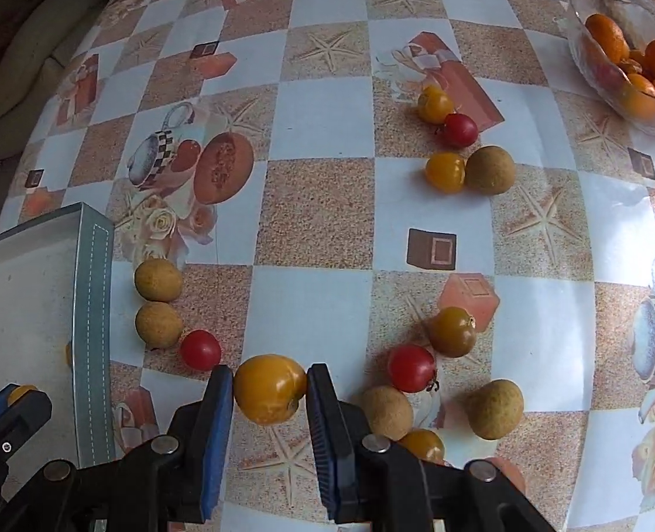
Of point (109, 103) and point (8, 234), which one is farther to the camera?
point (109, 103)

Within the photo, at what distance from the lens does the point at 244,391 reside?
0.109 metres

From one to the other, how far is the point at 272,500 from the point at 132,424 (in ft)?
0.318

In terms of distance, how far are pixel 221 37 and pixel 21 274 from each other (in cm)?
27.0

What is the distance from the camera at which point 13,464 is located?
0.174 metres

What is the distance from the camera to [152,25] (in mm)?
293

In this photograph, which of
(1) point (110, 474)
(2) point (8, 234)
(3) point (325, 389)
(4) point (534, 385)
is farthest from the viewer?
(2) point (8, 234)

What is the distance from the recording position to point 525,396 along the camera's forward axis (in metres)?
0.149

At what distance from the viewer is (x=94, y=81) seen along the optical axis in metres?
0.283

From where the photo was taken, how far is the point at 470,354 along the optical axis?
0.160 m

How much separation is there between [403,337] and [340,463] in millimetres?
106

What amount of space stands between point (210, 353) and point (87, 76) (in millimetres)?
342

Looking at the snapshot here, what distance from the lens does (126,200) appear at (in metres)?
0.225

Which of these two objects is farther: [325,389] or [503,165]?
[503,165]

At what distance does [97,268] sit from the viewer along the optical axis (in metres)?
0.194

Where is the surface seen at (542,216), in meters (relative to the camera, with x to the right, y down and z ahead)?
(0.119, -0.028, 0.171)

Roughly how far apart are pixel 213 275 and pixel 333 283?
2.68 inches

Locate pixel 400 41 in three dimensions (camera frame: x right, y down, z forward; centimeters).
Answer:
(5.8, -16.0, 21.9)

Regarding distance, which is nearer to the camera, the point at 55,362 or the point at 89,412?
the point at 89,412

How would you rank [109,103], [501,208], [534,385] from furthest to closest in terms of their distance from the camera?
[109,103], [501,208], [534,385]

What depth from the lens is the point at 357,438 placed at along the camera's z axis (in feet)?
0.256

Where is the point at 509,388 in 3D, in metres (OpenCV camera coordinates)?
(0.080, 0.050, 0.134)

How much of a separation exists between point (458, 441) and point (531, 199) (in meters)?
0.131
